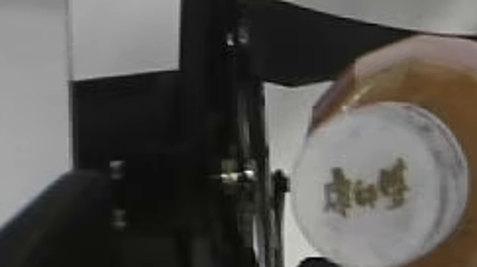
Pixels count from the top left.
Ignore everything else; how wide is the white cap at (381, 183)? No need to be exact.
about 3 cm
